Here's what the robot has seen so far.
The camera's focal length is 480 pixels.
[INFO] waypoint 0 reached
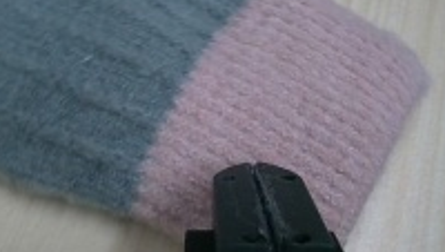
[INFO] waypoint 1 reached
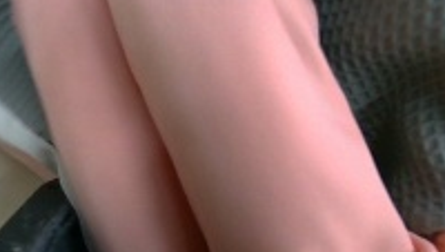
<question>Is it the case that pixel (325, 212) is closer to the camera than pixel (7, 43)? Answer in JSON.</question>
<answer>{"answer": true}</answer>
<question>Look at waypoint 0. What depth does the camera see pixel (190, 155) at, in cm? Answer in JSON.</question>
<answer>{"answer_cm": 12.8}</answer>
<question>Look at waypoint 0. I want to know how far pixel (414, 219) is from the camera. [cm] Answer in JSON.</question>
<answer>{"answer_cm": 13.7}</answer>
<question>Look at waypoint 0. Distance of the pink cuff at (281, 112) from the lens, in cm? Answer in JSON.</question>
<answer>{"answer_cm": 14.0}</answer>
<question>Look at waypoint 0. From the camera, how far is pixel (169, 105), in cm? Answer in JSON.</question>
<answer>{"answer_cm": 13.2}</answer>
